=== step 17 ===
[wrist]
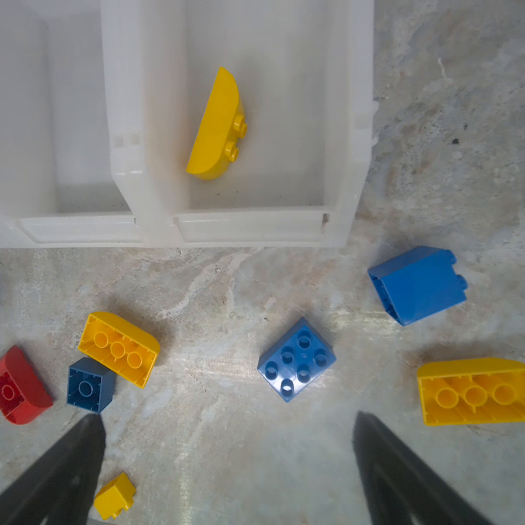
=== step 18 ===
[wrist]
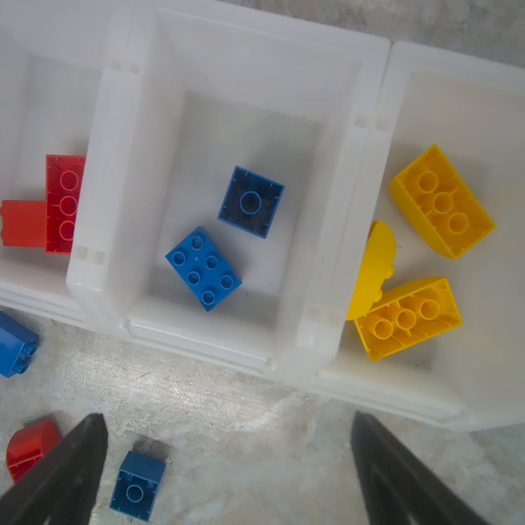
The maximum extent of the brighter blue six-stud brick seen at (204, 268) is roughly 0.048 metres.
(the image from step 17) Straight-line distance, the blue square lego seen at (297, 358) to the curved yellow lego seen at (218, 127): 0.157 metres.
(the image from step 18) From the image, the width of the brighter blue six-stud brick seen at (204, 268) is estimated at 0.031 metres.
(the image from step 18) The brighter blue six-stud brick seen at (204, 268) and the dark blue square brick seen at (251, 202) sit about 0.055 metres from each other.
